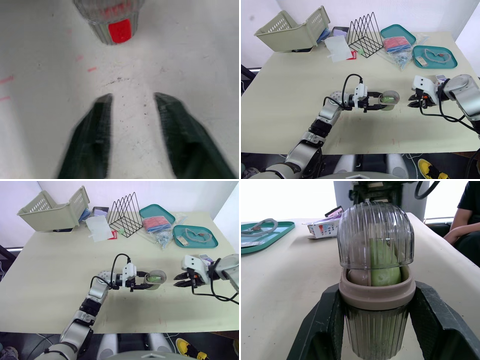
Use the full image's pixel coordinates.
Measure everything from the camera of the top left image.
Does the camera see the red sticker at pixel (119,31) from a shorter distance than pixel (160,14)? (Y/N) Answer: Y
Next: depth of pixel (135,152) minus depth of pixel (162,100). [centimetres] No need to be exact. Tell me briefly. Answer: Roughly 6 cm farther from the camera.
Tell me the distance from the viewpoint to pixel (86,61). [centimetres] No need to be exact. Answer in a sentence. Answer: The camera is 16 cm from pixel (86,61).
How far off is pixel (184,33) from whoever took this picture? [centimetres] No need to be exact. Tell me briefly. Answer: Depth: 16 cm.
